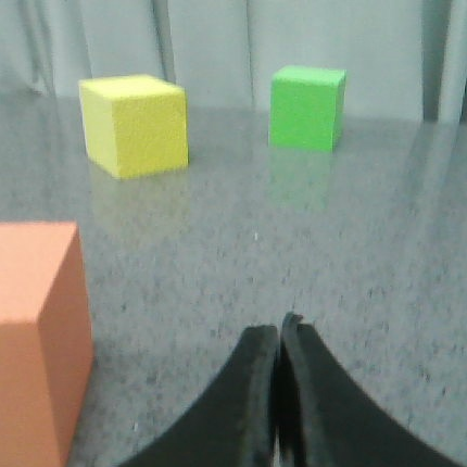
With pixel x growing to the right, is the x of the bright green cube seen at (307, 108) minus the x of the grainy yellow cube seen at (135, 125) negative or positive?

positive

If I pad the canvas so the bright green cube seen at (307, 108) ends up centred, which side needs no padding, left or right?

left

